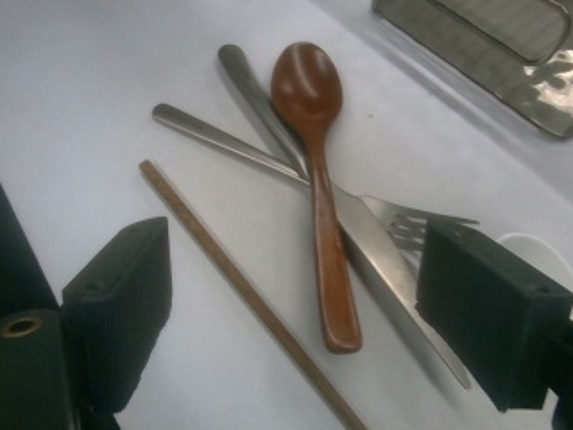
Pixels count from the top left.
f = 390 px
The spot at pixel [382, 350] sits 18.0 centimeters from the camera.
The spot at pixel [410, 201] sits 21.1 centimeters from the camera.
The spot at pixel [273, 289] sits 19.2 centimeters from the camera.
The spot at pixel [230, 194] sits 21.4 centimeters from the camera.
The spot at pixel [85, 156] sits 22.7 centimeters from the camera.
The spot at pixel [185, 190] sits 21.6 centimeters from the camera.
